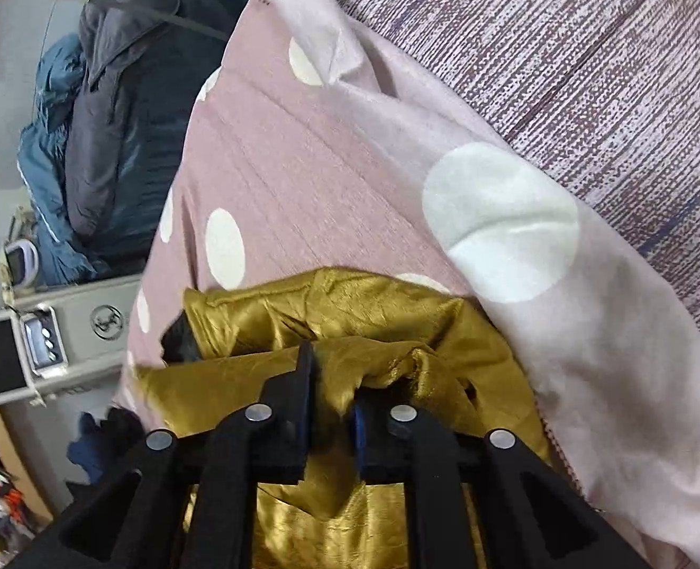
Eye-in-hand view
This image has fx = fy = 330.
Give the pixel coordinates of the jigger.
I don't see the jigger anywhere in the frame.
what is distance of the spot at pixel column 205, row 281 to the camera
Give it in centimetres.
About 30.6 centimeters.
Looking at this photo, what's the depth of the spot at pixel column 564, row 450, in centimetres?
The spot at pixel column 564, row 450 sits about 13.5 centimeters away.
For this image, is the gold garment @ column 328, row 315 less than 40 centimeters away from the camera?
Yes.
